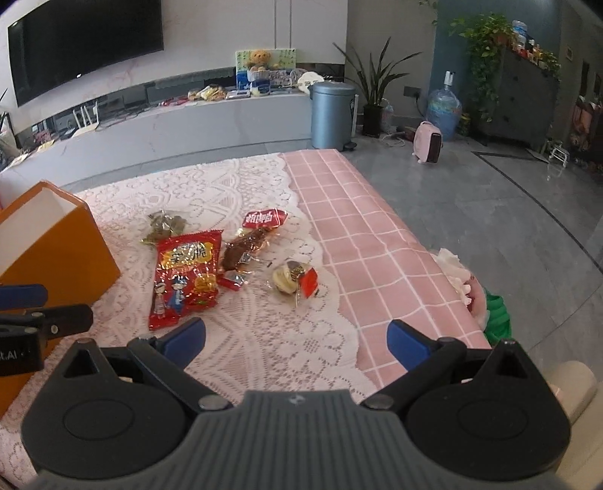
Camera distance of the grey bin at pixel <332, 113>? I need it in inches. A rough figure will do.
55 in
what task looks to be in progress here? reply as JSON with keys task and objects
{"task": "picking up packaged items from a table, possibly to sort or box them", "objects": ["packaged items", "orange box"]}
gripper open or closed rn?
open, jaws wide apart
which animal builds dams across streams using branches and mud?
the beaver
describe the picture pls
A gripper with blue-tipped fingers faces a table with a lace and pink checked cover, holding several packaged items and an orange box, with a TV, plants and a bin in the room behind.
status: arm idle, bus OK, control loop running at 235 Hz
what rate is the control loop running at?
The control loop is running at 235 Hz.
